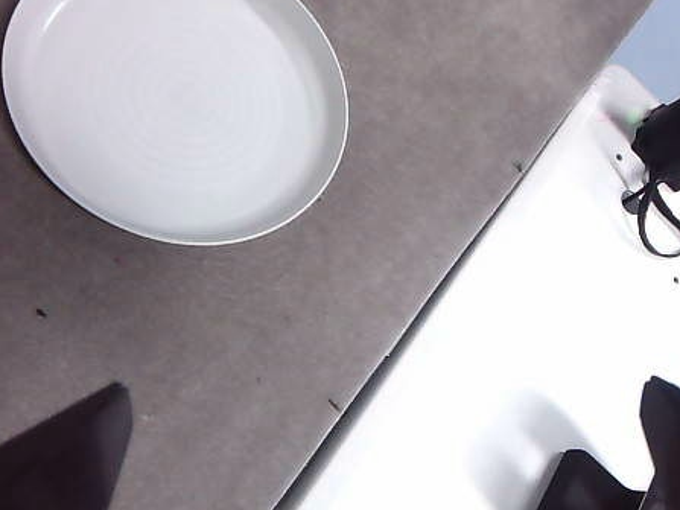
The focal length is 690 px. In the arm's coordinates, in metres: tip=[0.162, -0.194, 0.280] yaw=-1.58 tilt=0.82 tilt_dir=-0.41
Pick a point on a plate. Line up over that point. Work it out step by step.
Plate: at (43, 2)
Going straight down, the gripper lands at: (188, 473)
Gap right in the picture ≈ -0.103 m
Gap up in the picture ≈ 0.232 m
Picture right, in the arm's axes = (cos(yaw), sin(yaw)) = (cos(-1.58), sin(-1.58)) = (-0.009, -1.000)
Picture up, in the arm's axes = (-sin(yaw), cos(yaw)) = (1.000, -0.009)
Move = gap right * picture right + gap up * picture up = -0.103 * (-0.009, -1.000) + 0.232 * (1.000, -0.009) = (0.233, 0.101) m
Goal = tip + move = (0.162, -0.194) + (0.233, 0.101) = (0.395, -0.093) m
Length of the move = sqrt(0.233^2 + 0.101^2) = 0.254 m
Lined up before moving (within 0.02 m)? 0.254 >= 0.02, so no
